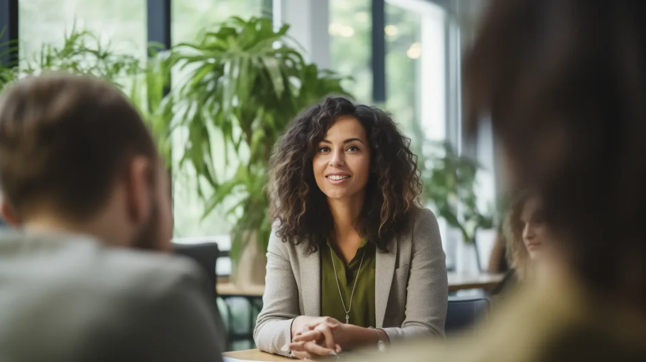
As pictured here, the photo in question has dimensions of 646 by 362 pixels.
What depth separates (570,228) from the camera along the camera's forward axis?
1.80 feet

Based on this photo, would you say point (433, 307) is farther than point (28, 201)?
Yes

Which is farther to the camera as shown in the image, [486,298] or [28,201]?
[486,298]

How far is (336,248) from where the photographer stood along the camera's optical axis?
7.83 ft

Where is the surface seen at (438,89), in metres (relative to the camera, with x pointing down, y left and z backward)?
(-0.96, -1.22, -7.27)

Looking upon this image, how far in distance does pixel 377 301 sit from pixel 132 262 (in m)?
1.52

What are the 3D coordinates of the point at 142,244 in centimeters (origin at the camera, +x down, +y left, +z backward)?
(9, 25, -96)

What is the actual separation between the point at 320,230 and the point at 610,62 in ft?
6.10

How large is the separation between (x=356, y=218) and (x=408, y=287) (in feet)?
1.00

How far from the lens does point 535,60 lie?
56 cm

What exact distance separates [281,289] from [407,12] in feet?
17.2

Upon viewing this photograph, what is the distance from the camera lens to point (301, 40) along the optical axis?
5.58 metres

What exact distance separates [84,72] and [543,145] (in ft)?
8.78

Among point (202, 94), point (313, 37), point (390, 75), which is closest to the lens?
point (202, 94)

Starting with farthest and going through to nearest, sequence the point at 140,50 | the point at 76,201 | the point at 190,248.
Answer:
the point at 140,50 → the point at 190,248 → the point at 76,201

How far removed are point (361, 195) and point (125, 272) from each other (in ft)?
5.47

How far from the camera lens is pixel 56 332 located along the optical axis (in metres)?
0.73

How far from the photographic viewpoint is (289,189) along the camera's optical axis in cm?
242

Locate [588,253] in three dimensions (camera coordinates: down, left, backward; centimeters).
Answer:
(6, -21, -54)

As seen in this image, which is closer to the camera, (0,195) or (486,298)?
(0,195)

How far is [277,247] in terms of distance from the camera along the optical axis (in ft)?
7.75

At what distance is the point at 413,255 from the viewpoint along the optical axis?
89.7 inches

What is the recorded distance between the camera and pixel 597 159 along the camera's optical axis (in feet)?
1.76
